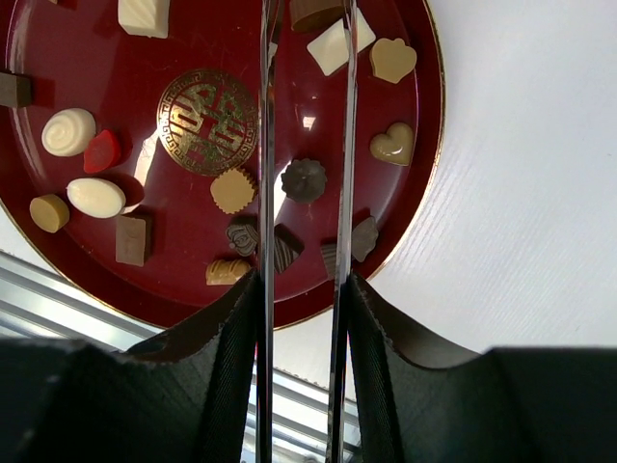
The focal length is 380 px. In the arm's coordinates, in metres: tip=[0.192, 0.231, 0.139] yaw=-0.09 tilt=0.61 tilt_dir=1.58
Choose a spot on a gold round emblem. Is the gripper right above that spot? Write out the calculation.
Gold round emblem: pixel (206, 115)
Going straight down, the gripper lands at: (318, 209)
Error right in the picture ≈ -0.075 m
Error up in the picture ≈ 0.065 m
Picture right, in the arm's axes = (cos(yaw), sin(yaw)) = (cos(-0.09), sin(-0.09)) = (0.996, -0.090)
Picture up, in the arm's axes = (-sin(yaw), cos(yaw)) = (0.090, 0.996)
Move = error right · picture right + error up · picture up = -0.075 · (0.996, -0.090) + 0.065 · (0.090, 0.996) = (-0.069, 0.071) m
Goal = tip + move = (0.192, 0.231) + (-0.069, 0.071) = (0.123, 0.302) m
Length of the move = √((-0.069)² + 0.071²) = 0.099 m
Lined up (within 0.02 m)? 0.099 ≥ 0.02, so no
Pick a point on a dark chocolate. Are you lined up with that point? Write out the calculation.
Dark chocolate: pixel (15, 92)
Going straight down, the gripper lands at: (318, 209)
Error right in the picture ≈ -0.192 m
Error up in the picture ≈ 0.078 m
Picture right, in the arm's axes = (cos(yaw), sin(yaw)) = (cos(-0.09), sin(-0.09)) = (0.996, -0.090)
Picture up, in the arm's axes = (-sin(yaw), cos(yaw)) = (0.090, 0.996)
Move = error right · picture right + error up · picture up = -0.192 · (0.996, -0.090) + 0.078 · (0.090, 0.996) = (-0.184, 0.095) m
Goal = tip + move = (0.192, 0.231) + (-0.184, 0.095) = (0.008, 0.326) m
Length of the move = √((-0.184)² + 0.095²) = 0.207 m
Lined up (within 0.02 m)? 0.207 ≥ 0.02, so no
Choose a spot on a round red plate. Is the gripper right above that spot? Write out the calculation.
Round red plate: pixel (82, 62)
Going straight down, the gripper lands at: (318, 209)
Error right in the picture ≈ -0.156 m
Error up in the picture ≈ 0.097 m
Picture right, in the arm's axes = (cos(yaw), sin(yaw)) = (cos(-0.09), sin(-0.09)) = (0.996, -0.090)
Picture up, in the arm's axes = (-sin(yaw), cos(yaw)) = (0.090, 0.996)
Move = error right · picture right + error up · picture up = -0.156 · (0.996, -0.090) + 0.097 · (0.090, 0.996) = (-0.147, 0.111) m
Goal = tip + move = (0.192, 0.231) + (-0.147, 0.111) = (0.045, 0.342) m
Length of the move = √((-0.147)² + 0.111²) = 0.184 m
Lined up (within 0.02 m)? 0.184 ≥ 0.02, so no
